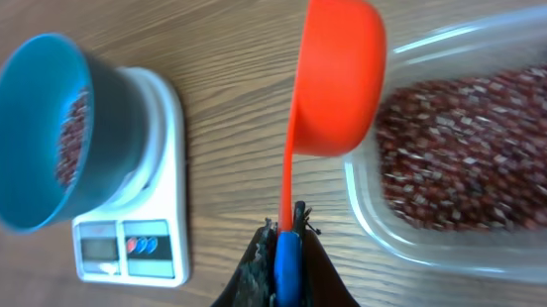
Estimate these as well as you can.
The planar move that aligns the end effector with the orange scoop is 14 mm to the right and 42 mm up.
The remaining forward travel before the fingers are even with the orange scoop is 30 mm.
The lateral correction needed for the blue bowl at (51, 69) is to the left.
Only counting the approach direction, the blue bowl is forward of the fingertip plane by 238 mm.
The scale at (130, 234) is positioned to the gripper's left.
